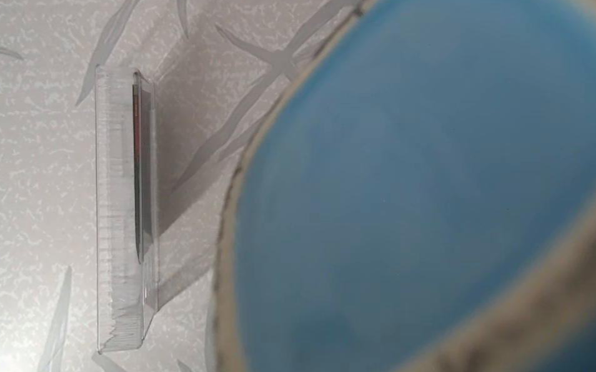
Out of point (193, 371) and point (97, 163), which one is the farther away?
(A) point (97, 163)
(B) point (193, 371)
(B) point (193, 371)
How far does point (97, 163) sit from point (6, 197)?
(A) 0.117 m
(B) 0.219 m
(B) 0.219 m
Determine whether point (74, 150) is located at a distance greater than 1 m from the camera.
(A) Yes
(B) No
(B) No
